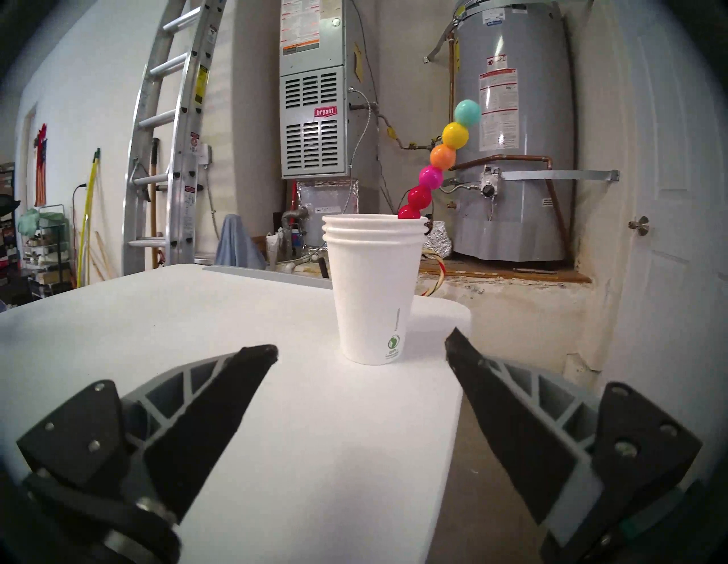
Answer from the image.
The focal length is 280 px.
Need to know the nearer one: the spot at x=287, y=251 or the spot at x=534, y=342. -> the spot at x=534, y=342
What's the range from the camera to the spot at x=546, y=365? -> 4.1 feet
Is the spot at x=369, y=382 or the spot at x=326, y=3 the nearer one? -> the spot at x=369, y=382
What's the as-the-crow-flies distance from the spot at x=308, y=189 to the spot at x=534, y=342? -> 4.6 feet
